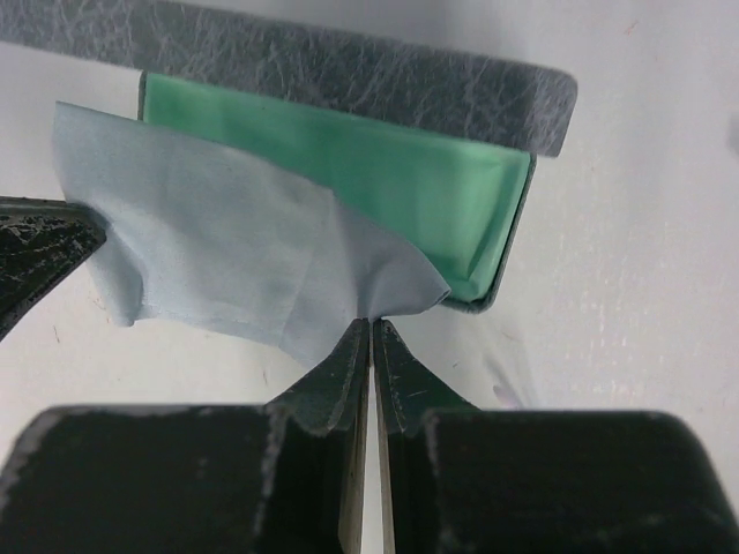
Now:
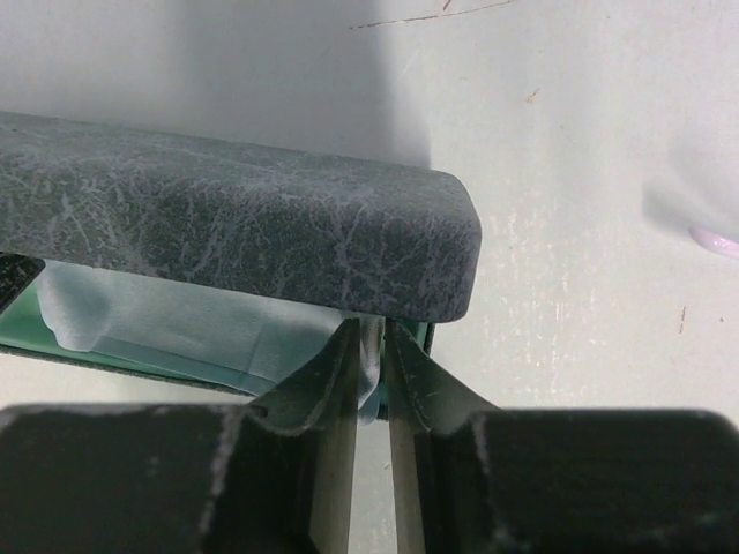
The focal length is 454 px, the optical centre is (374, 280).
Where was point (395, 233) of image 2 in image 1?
[512, 76]
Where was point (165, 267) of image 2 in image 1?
[335, 100]
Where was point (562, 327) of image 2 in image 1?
[634, 246]
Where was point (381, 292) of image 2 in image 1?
[495, 124]
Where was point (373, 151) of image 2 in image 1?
hidden
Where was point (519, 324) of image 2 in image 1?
[593, 241]
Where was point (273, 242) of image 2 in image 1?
[418, 82]
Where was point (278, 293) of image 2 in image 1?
[417, 123]
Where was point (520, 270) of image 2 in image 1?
[600, 190]
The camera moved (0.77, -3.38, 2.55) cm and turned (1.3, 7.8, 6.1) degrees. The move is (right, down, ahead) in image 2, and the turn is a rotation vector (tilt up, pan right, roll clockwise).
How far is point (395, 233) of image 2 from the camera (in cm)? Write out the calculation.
Match in image 1: (512, 76)
Lens distortion: small
With the camera's turn undone = (512, 76) rotated by (-1.3, -7.8, -6.1) degrees = (425, 84)
Parallax in y = 84 − 233 = -149 px
Pixels from centre = 84 − 280 = -196 px
Depth = (focal length × move down − pixels from centre × move ahead) ÷ parallax = (454 × (-3.38) − (-196) × 2.55) ÷ (-149) = (-1534.52 − (-499.8)) ÷ (-149) = -1034.72 ÷ (-149) = 6.9 cm
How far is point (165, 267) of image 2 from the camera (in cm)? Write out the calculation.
Match in image 1: (335, 100)
Lens distortion: small
With the camera's turn undone = (335, 100) rotated by (-1.3, -7.8, -6.1) degrees = (253, 116)
Parallax in y = 116 − 267 = -151 px
Pixels from centre = 116 − 280 = -164 px
Depth = (focal length × move down − pixels from centre × move ahead) ÷ parallax = (454 × (-3.38) − (-164) × 2.55) ÷ (-151) = (-1534.52 − (-418.2)) ÷ (-151) = -1116.32 ÷ (-151) = 7.4 cm
